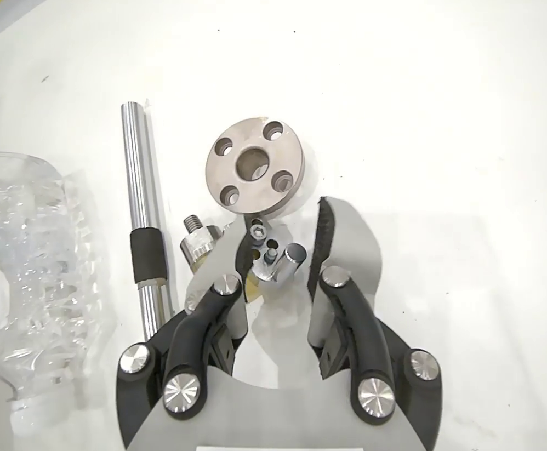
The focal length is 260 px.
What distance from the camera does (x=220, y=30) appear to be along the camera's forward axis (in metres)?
0.20

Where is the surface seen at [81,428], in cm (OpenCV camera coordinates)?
(-12.6, 13.3, 17.5)

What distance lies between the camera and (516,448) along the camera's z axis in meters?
0.10

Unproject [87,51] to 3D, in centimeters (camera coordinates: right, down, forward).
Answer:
(-18.1, -16.8, 24.9)

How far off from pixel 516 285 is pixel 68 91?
0.36 m

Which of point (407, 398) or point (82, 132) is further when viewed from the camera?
point (82, 132)

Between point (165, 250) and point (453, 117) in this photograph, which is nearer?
point (453, 117)

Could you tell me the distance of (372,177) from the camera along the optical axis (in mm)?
143

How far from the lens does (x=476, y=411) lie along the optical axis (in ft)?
0.36

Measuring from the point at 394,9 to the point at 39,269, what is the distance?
0.29 meters

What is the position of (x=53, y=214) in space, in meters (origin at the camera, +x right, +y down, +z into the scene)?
(-0.165, -0.008, 0.202)

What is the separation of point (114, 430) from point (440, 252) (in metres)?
0.22

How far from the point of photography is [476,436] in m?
0.11

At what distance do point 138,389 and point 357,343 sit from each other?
56 millimetres

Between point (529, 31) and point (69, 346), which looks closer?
point (529, 31)

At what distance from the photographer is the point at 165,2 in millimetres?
228

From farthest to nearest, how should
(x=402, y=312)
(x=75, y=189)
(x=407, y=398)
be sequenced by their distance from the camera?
(x=75, y=189), (x=402, y=312), (x=407, y=398)

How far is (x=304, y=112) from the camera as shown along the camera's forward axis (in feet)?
0.54

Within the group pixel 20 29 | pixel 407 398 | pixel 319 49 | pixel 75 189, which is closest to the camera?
pixel 407 398

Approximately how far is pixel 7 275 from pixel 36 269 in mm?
16

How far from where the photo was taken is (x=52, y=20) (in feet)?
0.94

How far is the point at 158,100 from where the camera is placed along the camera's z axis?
0.20 metres

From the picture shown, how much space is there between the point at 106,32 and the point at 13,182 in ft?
0.55
